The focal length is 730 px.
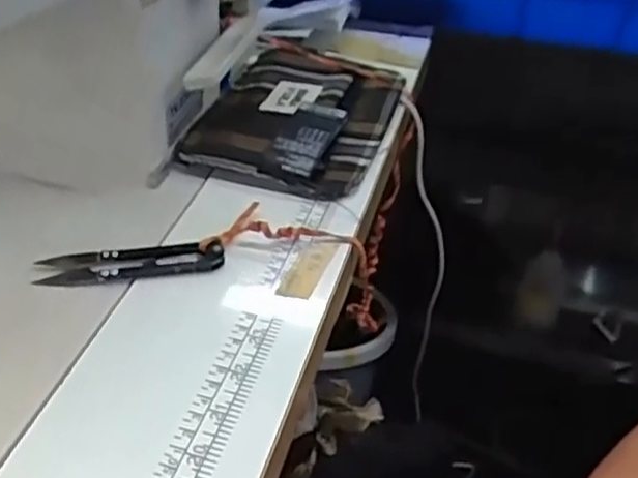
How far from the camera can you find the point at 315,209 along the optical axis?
45.8 cm

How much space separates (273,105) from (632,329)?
0.789 meters

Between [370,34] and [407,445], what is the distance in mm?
379

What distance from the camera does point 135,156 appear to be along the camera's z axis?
46.8cm

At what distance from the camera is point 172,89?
0.467 m

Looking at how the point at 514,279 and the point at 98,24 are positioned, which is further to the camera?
the point at 514,279

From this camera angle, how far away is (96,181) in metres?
0.468

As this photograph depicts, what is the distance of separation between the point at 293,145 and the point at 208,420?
21.9cm

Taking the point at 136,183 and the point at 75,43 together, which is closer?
the point at 75,43

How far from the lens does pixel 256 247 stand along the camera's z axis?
0.424m

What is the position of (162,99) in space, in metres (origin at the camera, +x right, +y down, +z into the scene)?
(-0.101, -0.090, 0.466)

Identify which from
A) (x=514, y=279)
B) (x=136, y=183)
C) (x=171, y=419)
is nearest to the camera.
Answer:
(x=171, y=419)

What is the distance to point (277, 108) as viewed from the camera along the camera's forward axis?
21.30 inches

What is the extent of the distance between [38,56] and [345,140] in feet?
0.693

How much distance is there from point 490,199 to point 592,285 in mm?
231

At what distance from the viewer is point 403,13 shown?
0.708 m

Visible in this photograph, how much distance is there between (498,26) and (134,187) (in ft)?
1.587

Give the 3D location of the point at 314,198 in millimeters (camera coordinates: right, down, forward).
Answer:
(-3, -26, 468)

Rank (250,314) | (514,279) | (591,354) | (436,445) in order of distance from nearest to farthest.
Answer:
(250,314)
(436,445)
(591,354)
(514,279)

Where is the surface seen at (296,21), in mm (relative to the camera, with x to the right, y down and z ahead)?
(-20, -194, 653)

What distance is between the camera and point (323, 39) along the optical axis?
0.639 meters

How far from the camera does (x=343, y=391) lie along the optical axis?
55.9 centimetres

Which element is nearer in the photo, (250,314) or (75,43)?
(250,314)
